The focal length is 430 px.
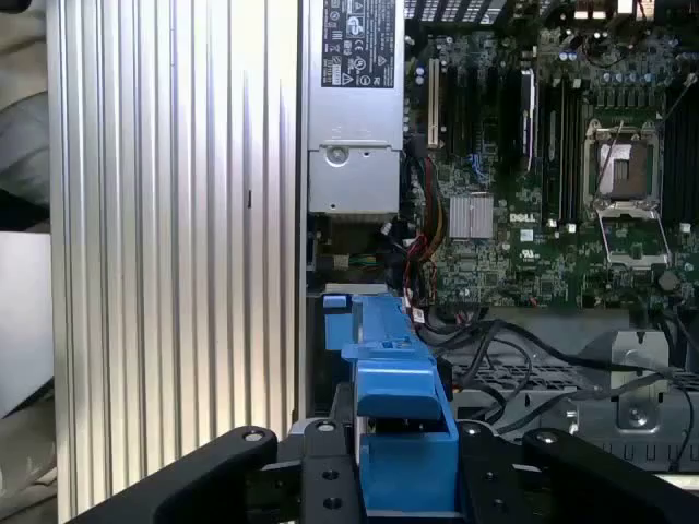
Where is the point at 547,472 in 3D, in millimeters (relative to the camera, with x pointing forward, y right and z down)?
(97, 45, 46)

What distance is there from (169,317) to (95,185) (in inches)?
6.40

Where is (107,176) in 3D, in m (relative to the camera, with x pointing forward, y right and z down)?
(0.459, -0.258, -0.098)

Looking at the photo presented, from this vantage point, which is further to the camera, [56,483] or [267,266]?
[56,483]

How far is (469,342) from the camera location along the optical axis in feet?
1.47

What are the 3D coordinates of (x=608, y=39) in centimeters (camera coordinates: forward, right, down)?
(42.5, 25.9, -22.7)

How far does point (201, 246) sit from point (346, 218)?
0.20 m

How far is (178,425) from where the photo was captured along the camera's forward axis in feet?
1.53

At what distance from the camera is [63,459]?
0.48 metres

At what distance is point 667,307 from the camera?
1.439 feet

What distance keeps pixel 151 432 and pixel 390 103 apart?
418 mm

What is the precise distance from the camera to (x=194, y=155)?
1.504ft

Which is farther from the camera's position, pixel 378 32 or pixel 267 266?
pixel 267 266

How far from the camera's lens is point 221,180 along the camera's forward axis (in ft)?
1.51

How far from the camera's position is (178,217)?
460 mm

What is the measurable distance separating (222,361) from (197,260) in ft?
0.37

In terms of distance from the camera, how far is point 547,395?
36.3cm

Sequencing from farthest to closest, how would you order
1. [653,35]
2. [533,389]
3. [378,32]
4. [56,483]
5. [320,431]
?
[56,483] > [653,35] > [533,389] > [378,32] > [320,431]

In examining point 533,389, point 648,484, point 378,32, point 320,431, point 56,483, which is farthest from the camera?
point 56,483

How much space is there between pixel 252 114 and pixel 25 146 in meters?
0.36

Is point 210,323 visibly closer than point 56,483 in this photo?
Yes

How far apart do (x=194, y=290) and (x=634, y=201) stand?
0.46m

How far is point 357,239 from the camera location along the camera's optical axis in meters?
0.41
